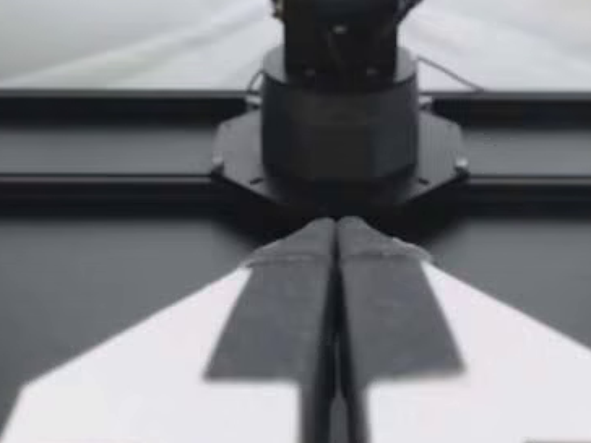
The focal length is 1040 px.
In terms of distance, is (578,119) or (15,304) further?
(578,119)

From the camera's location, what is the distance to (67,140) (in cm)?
89.1

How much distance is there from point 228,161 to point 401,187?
13.7cm

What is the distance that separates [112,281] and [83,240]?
2.35 inches

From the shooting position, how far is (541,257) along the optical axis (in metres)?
0.714

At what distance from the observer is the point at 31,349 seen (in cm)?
64.1

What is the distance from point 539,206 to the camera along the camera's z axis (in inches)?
30.51

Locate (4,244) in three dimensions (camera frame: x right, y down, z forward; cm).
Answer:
(-20.7, 1.6, 75.0)

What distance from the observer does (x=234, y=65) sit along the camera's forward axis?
1.067m

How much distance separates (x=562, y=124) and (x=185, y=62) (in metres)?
0.391

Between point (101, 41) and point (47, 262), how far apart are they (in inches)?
15.17

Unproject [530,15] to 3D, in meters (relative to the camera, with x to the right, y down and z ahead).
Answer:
(0.231, -0.204, 1.008)

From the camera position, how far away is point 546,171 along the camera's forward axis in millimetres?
826

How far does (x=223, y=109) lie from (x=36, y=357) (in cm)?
36.0

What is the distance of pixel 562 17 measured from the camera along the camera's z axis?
1.004m

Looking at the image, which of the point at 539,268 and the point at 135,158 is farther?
the point at 135,158

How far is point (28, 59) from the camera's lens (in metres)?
1.053

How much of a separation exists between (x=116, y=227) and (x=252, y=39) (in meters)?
0.359

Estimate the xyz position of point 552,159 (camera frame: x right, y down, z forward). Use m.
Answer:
(0.212, -0.051, 0.844)

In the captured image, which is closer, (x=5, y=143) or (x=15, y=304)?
(x=15, y=304)

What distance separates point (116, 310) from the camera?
26.54 inches
